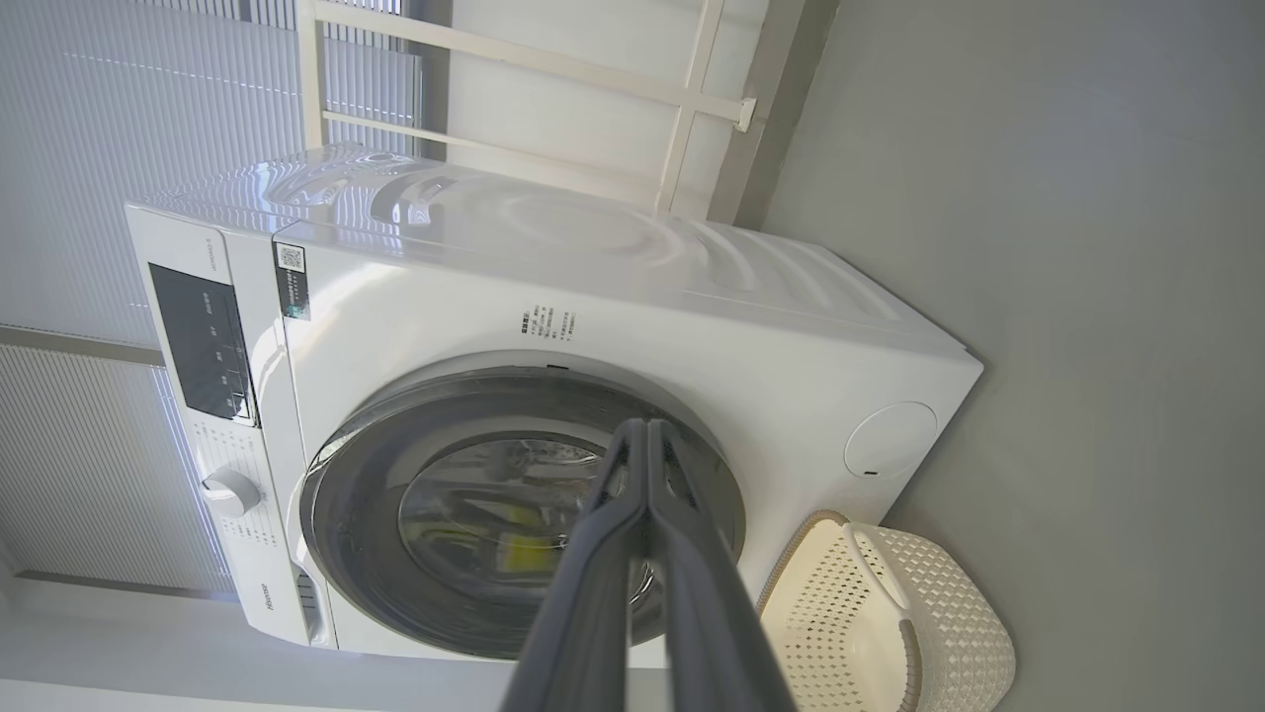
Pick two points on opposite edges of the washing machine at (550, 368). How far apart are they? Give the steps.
Physical size ≈ 79.3 cm
Edge pixels: (195, 460), (876, 284)
Size in pixels = √((876 - 195)² + (460 - 284)²) = 703 px
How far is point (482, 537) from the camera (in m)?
0.573
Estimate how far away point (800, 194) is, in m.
0.957
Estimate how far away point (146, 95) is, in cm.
93.7
